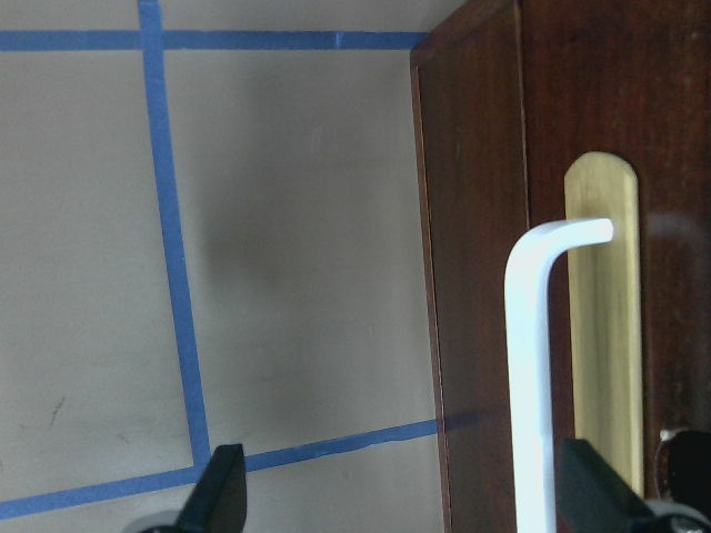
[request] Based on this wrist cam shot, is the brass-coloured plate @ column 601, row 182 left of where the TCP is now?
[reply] nope
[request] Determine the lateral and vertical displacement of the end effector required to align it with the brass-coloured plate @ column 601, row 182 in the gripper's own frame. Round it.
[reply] right 6 cm, then up 8 cm
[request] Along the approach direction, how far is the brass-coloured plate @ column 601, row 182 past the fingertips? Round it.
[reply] ~1 cm
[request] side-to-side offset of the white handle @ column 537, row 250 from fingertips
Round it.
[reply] right 4 cm
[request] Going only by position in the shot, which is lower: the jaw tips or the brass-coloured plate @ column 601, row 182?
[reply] the jaw tips
